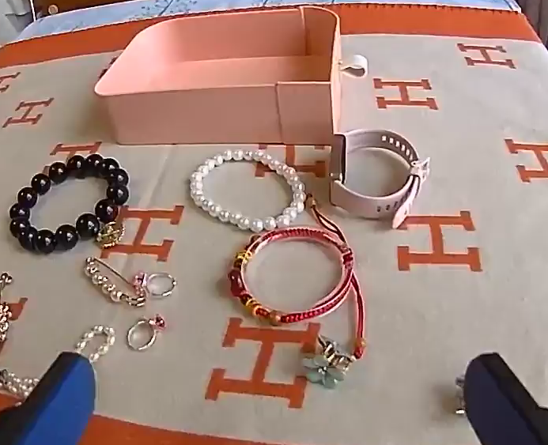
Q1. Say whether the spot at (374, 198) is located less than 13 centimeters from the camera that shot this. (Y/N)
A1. N

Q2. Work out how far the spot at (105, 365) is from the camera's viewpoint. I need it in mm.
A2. around 227 millimeters

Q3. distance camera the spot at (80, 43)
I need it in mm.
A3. around 518 millimeters

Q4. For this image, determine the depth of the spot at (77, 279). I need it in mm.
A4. around 269 millimeters

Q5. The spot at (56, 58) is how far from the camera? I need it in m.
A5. around 0.497 meters

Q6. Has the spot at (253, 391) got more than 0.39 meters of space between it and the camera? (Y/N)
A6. N

